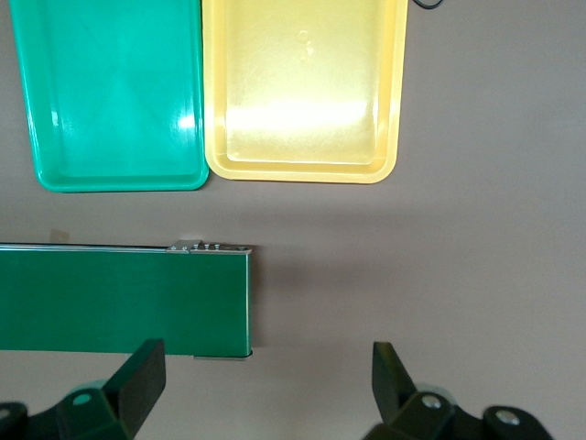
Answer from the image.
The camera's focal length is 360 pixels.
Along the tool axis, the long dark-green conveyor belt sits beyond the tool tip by 0.317 meters.
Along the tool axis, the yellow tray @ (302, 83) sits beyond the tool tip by 0.361 meters.
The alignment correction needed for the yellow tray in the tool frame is 0.024 meters right and 0.213 meters up.
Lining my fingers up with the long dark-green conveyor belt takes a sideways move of 0.228 meters left.
